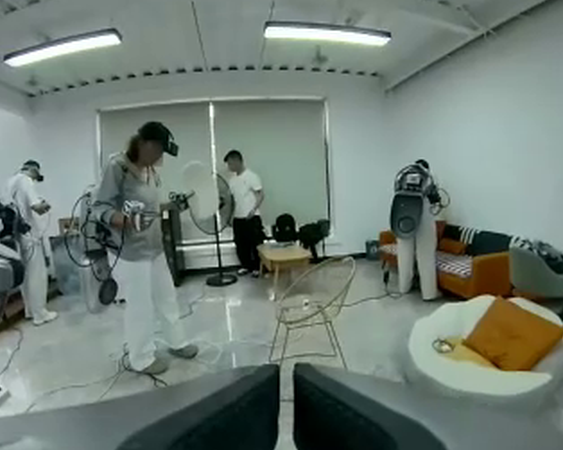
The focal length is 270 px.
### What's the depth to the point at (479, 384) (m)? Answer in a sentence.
The point at (479, 384) lies at roughly 1.017 metres from the camera.

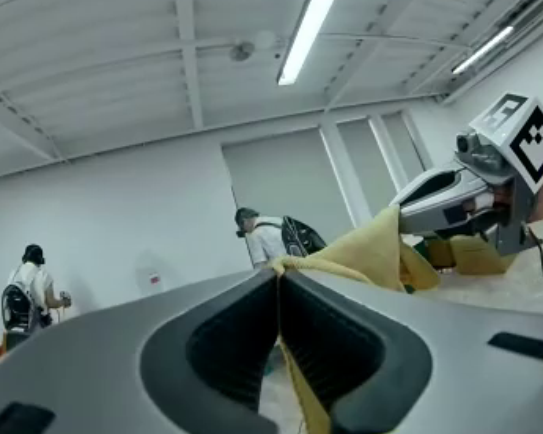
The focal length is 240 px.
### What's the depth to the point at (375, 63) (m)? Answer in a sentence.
The point at (375, 63) lies at roughly 2.725 metres from the camera.

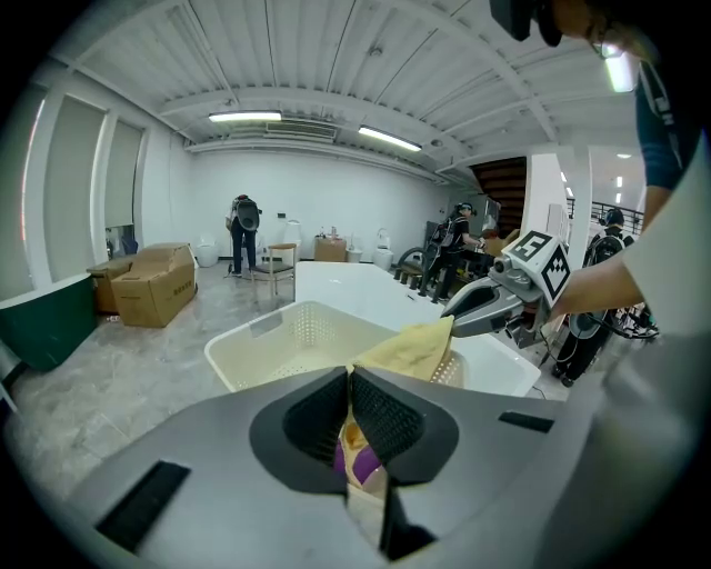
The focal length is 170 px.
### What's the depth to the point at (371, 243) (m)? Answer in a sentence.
The point at (371, 243) lies at roughly 4.594 metres from the camera.

